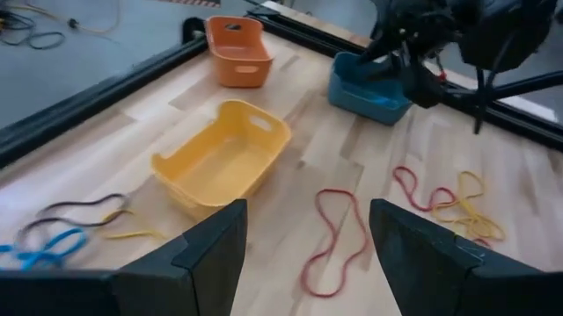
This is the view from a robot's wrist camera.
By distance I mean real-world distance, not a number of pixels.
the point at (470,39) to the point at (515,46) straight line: 4 cm
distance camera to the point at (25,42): 183 cm
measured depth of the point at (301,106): 49 cm
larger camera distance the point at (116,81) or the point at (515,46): The point at (116,81)
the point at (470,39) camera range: 29 cm
